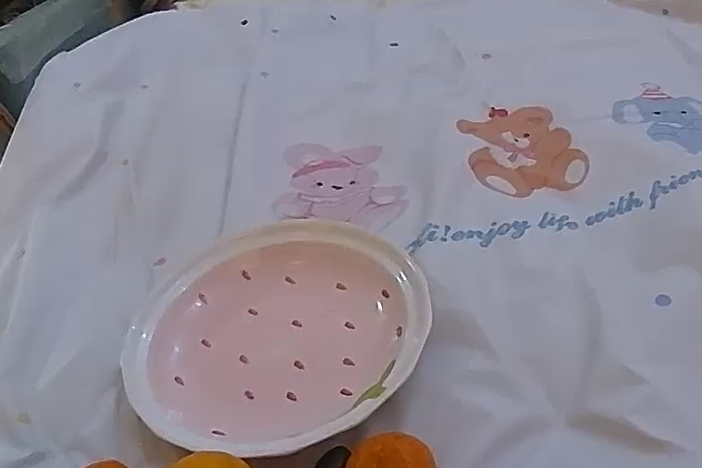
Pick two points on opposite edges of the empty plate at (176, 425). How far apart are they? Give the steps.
Physical size ≈ 19.7 cm
Edge pixels: (129, 400), (424, 279)
Size in the image = √((424 - 129)² + (400 - 279)²) = 319 px
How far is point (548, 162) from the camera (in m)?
0.437
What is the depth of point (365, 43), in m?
0.689
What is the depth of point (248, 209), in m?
0.475
